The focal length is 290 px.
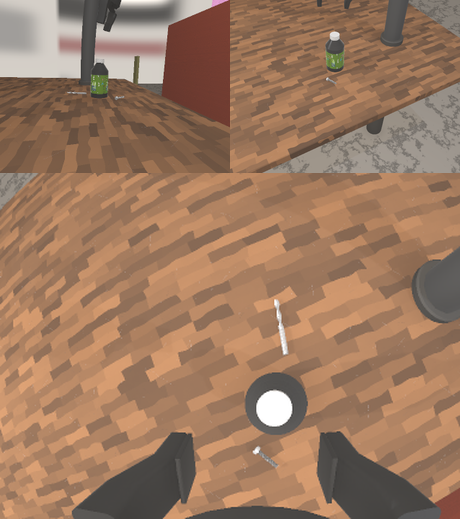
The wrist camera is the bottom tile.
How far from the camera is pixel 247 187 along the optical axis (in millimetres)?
405

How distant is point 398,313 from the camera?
1.129ft

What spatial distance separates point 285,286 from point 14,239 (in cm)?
59.8

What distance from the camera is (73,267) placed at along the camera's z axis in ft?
1.488

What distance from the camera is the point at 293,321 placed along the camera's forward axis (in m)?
0.371

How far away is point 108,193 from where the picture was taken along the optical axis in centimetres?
45.8

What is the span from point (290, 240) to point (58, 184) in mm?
518

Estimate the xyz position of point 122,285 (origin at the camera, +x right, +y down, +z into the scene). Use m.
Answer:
(-0.166, -0.096, 0.427)

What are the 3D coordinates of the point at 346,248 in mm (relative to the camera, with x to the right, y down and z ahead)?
(158, -139, 367)

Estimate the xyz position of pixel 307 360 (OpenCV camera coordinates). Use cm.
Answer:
(9.8, 1.8, 36.2)

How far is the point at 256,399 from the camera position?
0.853ft

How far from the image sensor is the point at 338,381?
0.351 meters

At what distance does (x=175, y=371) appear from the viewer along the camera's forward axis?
0.395 metres

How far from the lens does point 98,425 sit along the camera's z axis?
0.413 m
